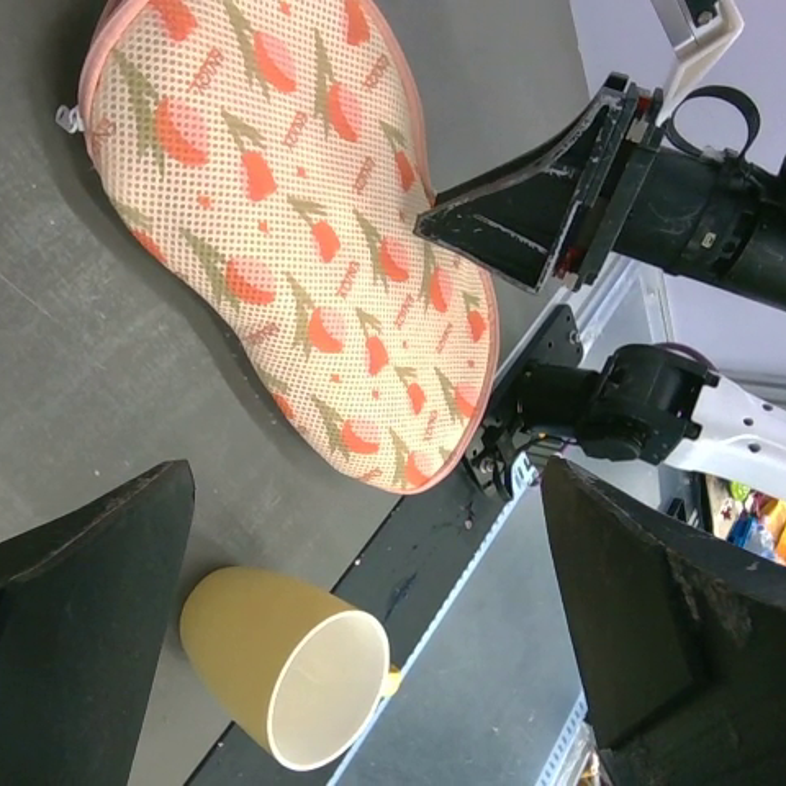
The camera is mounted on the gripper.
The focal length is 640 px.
- What side-to-side motion aligns the claw with the bag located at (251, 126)?
Options: 5.4 centimetres to the left | 5.4 centimetres to the right
- 5.4 centimetres to the left
- Sideways, where's the yellow mug compared to the fingertips?
Options: 3.7 centimetres to the right | 3.7 centimetres to the left
- 3.7 centimetres to the left
- How far does the TCP still need to travel forward to reach the level of the yellow mug?
Options: 4.2 centimetres | 2.1 centimetres | 8.6 centimetres | 17.5 centimetres
- 2.1 centimetres
